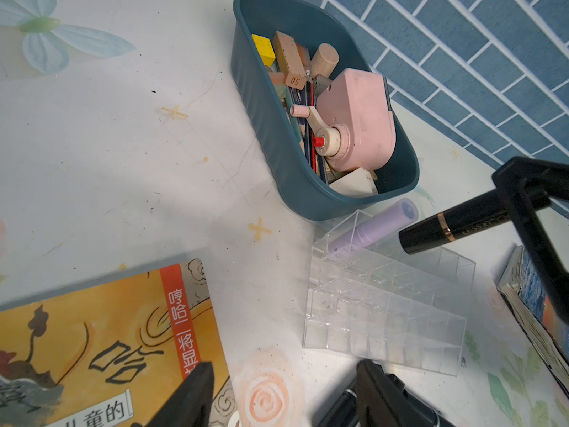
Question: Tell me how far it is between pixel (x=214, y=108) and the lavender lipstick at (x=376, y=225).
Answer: approx. 19.8 cm

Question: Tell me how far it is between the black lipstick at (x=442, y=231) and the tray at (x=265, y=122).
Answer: approx. 17.3 cm

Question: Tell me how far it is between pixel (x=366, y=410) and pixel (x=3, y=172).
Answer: approx. 24.6 cm

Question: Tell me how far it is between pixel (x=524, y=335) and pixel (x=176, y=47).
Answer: approx. 58.4 cm

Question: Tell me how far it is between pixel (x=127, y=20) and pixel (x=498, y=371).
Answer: approx. 57.0 cm

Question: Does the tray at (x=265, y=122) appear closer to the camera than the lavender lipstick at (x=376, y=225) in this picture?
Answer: no

